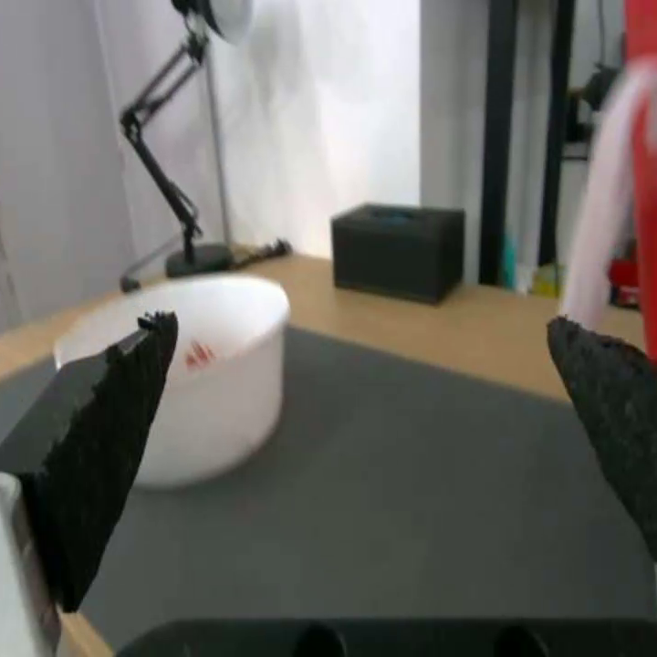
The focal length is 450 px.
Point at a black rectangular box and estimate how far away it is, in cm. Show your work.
Location: (392, 249)
Edge pixels: (333, 249), (462, 257)
Size in the image = sqrt((462 - 333)^2 + (257 - 249)^2) = 129 px
True size ≈ 22.3 cm
Depth = focal length * true size / size in the image = 450 * 22.3 / 129 = 77.8 cm
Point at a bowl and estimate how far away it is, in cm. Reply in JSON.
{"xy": [219, 411], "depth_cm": 39.5}
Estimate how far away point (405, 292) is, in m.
0.742
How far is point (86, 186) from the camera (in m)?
1.197
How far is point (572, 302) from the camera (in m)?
0.209
